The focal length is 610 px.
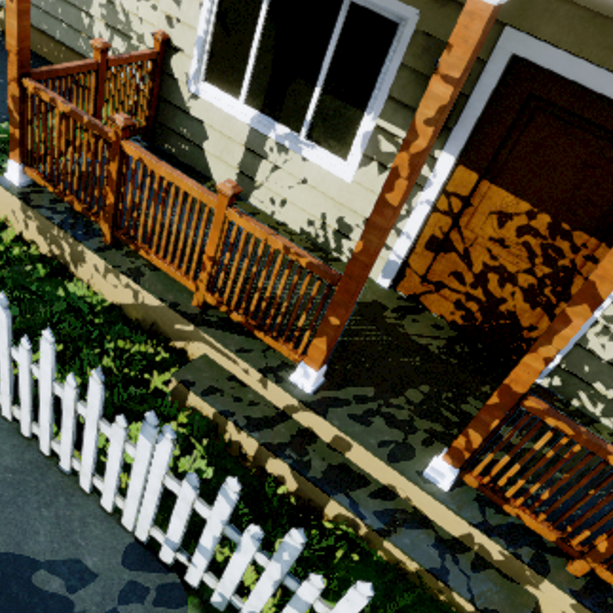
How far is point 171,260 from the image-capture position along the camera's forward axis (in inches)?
198

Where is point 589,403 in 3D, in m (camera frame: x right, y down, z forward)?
(2.40, 0.90, 5.56)

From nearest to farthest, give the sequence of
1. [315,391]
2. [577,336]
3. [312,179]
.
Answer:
[315,391] < [577,336] < [312,179]

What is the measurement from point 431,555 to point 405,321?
7.58 ft

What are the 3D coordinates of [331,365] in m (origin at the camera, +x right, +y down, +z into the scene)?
(0.17, 0.51, 4.98)

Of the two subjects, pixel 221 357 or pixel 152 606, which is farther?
pixel 221 357

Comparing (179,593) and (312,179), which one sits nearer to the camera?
(179,593)

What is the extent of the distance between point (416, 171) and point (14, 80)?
3.46 meters

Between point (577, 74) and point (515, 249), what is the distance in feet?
4.32

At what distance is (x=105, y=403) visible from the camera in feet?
14.4

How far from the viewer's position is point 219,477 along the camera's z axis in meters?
4.16

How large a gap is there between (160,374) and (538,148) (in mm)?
3379

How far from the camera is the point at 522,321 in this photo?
5.69m

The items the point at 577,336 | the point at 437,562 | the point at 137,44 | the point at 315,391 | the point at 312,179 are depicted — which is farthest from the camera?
the point at 137,44

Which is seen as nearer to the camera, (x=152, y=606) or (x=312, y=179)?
(x=152, y=606)

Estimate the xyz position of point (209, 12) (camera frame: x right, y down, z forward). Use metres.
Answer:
(-0.95, -2.63, 6.10)

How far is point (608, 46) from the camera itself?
15.4 ft

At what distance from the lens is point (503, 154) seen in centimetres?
532

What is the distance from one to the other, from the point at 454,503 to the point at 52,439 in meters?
2.84

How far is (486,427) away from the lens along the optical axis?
400 centimetres

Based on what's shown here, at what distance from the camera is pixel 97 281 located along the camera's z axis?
527 centimetres

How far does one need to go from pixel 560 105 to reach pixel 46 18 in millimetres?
6661

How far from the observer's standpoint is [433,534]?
166 inches
